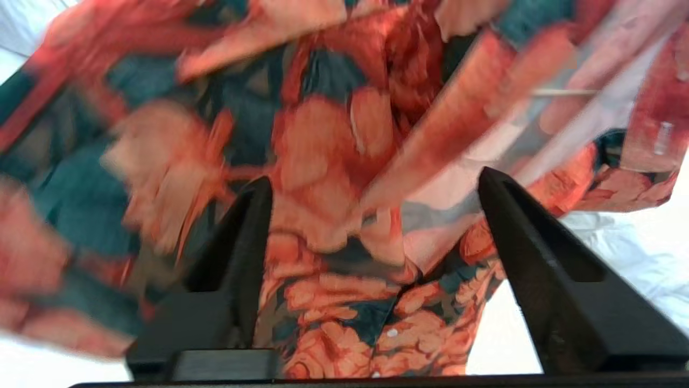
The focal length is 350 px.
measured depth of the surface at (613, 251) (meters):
0.970
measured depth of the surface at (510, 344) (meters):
0.717
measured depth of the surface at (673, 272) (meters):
0.919
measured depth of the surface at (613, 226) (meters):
0.978
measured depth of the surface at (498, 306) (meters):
0.763
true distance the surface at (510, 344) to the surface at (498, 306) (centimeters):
7.8
